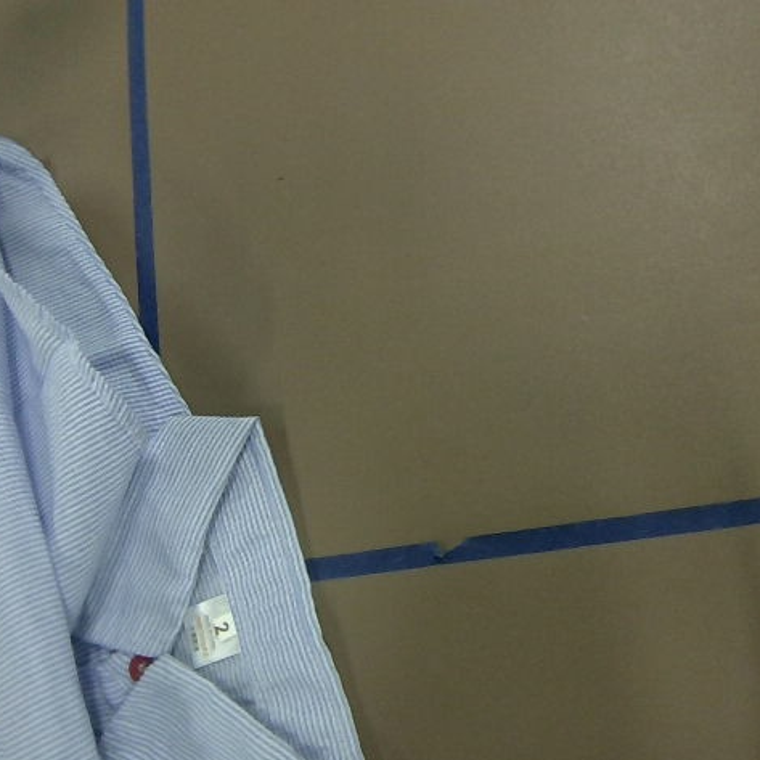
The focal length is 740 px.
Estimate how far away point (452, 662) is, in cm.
29.7
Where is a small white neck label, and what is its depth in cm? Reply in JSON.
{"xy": [209, 625], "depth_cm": 31.2}
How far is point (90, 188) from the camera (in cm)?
38.2
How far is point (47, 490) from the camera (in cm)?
32.1
